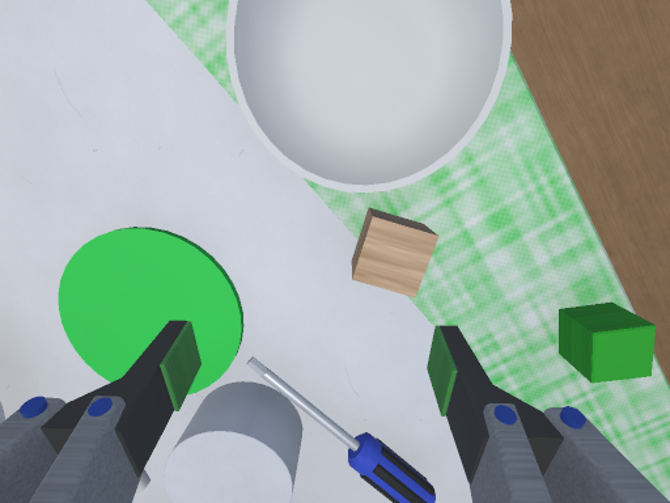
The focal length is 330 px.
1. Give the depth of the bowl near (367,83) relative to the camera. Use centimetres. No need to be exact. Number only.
13
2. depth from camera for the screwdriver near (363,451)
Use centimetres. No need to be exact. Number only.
17
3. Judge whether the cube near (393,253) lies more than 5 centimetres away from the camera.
Yes
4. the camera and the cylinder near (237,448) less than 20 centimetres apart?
Yes
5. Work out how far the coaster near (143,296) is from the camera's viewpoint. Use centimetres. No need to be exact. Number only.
16
